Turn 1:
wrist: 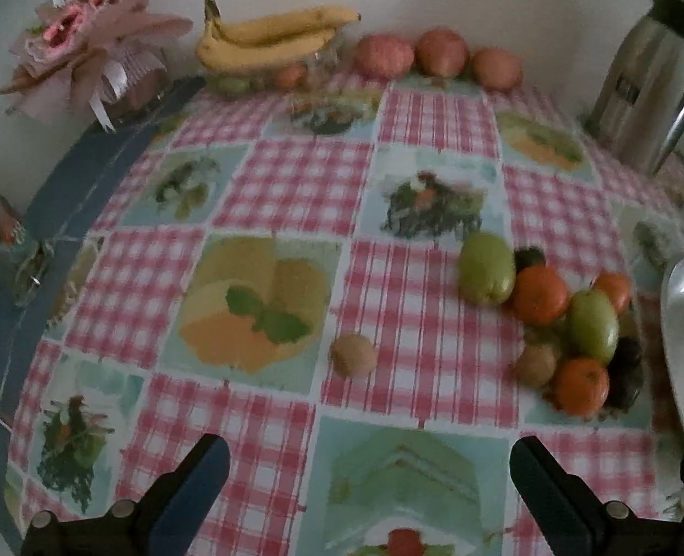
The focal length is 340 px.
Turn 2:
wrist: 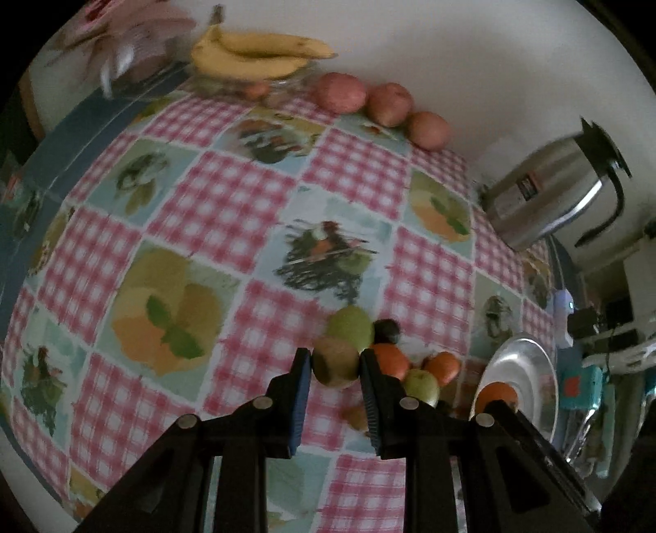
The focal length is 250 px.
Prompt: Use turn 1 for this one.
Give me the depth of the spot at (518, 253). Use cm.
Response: 21.5 cm

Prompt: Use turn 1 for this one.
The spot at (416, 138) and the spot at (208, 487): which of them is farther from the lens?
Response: the spot at (416, 138)

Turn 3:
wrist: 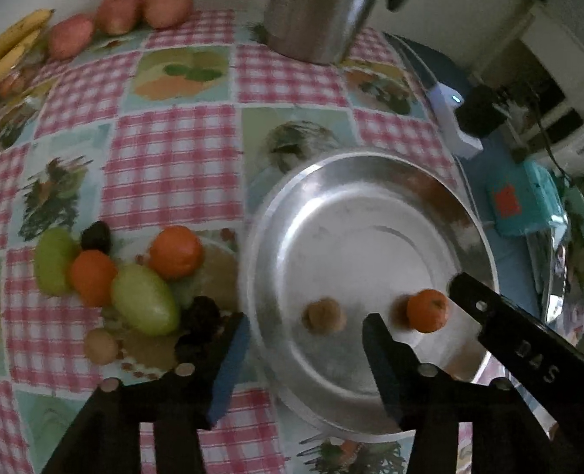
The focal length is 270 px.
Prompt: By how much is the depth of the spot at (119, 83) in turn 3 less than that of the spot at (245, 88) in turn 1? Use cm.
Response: 18.2 cm

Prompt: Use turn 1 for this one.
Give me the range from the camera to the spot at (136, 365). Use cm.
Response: 21.0 cm

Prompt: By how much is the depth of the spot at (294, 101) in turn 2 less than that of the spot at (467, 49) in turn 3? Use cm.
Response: 7.5 cm

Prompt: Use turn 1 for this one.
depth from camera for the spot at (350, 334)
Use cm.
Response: 21.1 cm

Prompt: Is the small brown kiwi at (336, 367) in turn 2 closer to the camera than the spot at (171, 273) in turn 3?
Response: yep

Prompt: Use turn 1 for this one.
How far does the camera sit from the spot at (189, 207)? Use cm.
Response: 29.1 cm

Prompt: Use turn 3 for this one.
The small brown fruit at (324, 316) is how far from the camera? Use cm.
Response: 18.1 cm

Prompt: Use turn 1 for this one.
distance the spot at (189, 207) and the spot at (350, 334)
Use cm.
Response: 19.7 cm

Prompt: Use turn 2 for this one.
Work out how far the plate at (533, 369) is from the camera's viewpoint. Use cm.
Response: 27.4 cm

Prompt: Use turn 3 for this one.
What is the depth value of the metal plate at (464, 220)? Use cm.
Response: 22.1 cm

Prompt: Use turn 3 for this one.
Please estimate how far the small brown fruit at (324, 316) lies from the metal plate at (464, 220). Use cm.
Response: 16.6 cm

